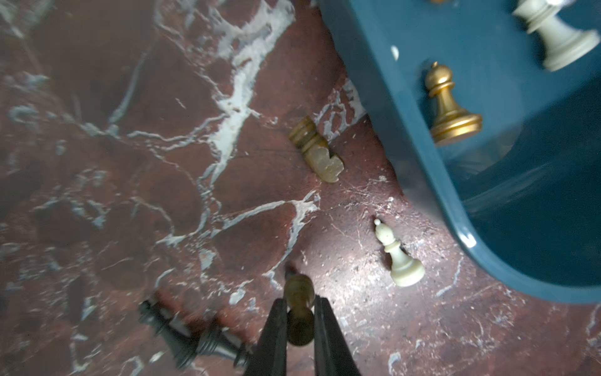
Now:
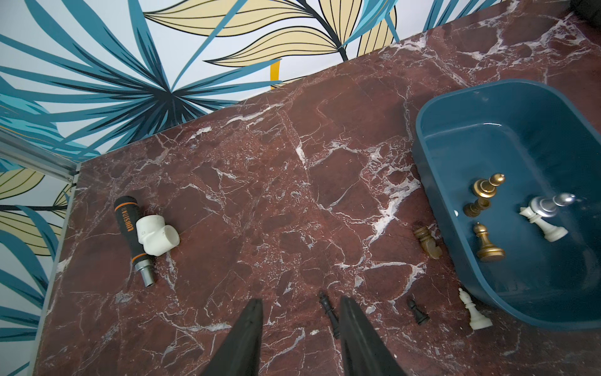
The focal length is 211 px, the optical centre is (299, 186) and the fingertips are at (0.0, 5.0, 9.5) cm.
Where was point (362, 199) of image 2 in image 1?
[176, 86]
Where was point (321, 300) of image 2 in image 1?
[143, 317]
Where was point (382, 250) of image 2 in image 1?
[239, 189]
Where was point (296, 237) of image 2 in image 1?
[66, 211]
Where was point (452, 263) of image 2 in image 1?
[367, 175]
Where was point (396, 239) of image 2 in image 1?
[260, 160]
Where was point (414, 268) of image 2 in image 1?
[299, 207]
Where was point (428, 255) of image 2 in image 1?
[319, 176]
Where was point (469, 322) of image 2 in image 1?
[391, 271]
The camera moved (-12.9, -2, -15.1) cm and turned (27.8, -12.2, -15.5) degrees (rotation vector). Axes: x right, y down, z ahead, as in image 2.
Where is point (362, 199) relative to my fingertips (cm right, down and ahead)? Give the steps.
Same point in image 1: (176, 86)
Lens distortion: small
With the camera's turn undone = (176, 86) rotated by (-27.8, 12.2, 15.5) degrees = (253, 180)
Parallax in x = 253 - 362 = -109 px
Pixels from centre = 253 - 299 = -46 px
Depth = (focal length * move right - pixels from centre * move ahead) / parallax = (211 * (-12.9) - (-46) * (-15.1)) / (-109) = (-2721.9 - 694.6) / (-109) = -3416.5 / (-109) = 31.3 cm
Right of the camera ≈ 9.3 cm
Down from the camera ≈ 1.8 cm
From the fingertips = (right, down, depth) - fingertips = (9.3, 1.8, 31.3) - (0.0, 5.0, 9.5) = (9.3, -3.2, 21.8) cm
Would the fingertips close on that exact spot? no
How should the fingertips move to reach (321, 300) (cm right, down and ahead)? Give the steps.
Same point in image 1: (143, 317)
Lens distortion: small
With the camera's turn undone = (143, 317) rotated by (-27.8, 12.2, 15.5) degrees = (100, 415)
Parallax in x = 100 - 321 = -221 px
Pixels from centre = 100 - 299 = -199 px
Depth = (focal length * move right - pixels from centre * move ahead) / parallax = (211 * (-12.9) - (-199) * (-15.1)) / (-221) = (-2721.9 - 3004.9) / (-221) = -5726.8 / (-221) = 25.9 cm
Right of the camera ≈ 2.7 cm
Down from the camera ≈ 13.2 cm
From the fingertips = (right, down, depth) - fingertips = (2.7, 13.2, 25.9) - (0.0, 5.0, 9.5) = (2.7, 8.2, 16.4) cm
Would the fingertips close on that exact spot? no
